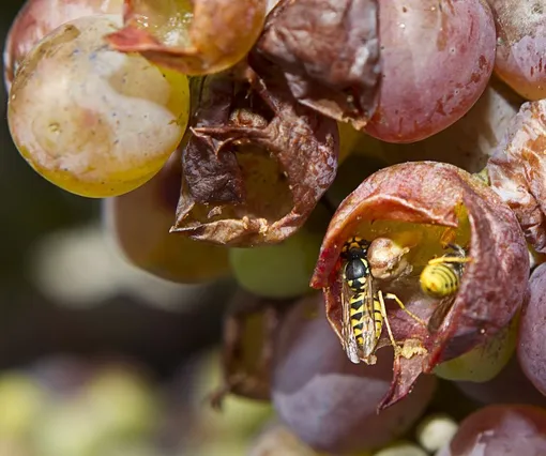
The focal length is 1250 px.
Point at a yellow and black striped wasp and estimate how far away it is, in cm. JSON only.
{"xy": [362, 304], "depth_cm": 12.4}
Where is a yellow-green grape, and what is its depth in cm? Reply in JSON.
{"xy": [95, 111], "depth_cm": 12.1}
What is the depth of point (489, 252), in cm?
11.5
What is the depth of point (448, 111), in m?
0.125
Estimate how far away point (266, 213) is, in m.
0.131
